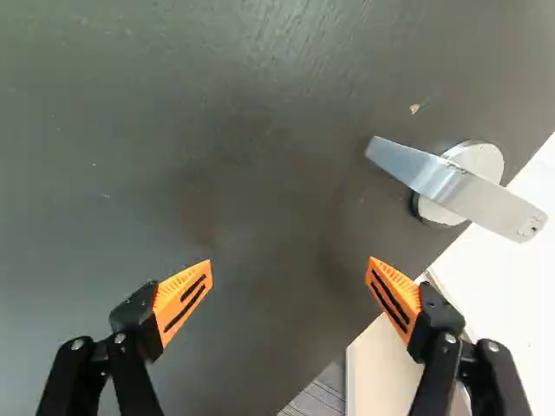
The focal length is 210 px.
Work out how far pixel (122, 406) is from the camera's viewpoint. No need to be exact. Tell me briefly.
The distance between the lens and pixel (122, 406) is 8 centimetres.
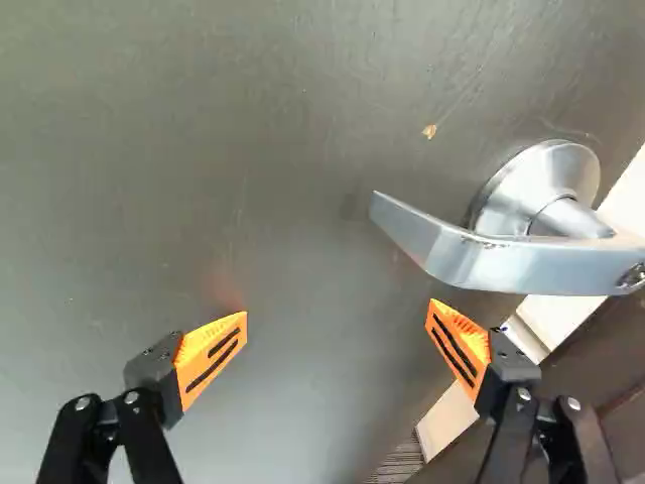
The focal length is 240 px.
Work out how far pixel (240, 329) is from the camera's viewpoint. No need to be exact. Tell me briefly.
The distance between the lens and pixel (240, 329) is 18 centimetres.
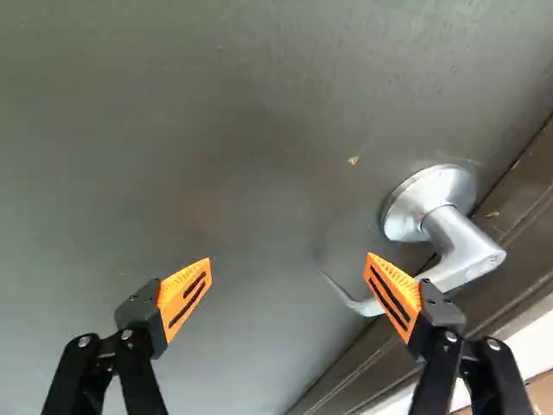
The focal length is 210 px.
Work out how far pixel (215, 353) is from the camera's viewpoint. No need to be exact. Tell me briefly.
The distance between the lens and pixel (215, 353) is 31 centimetres.
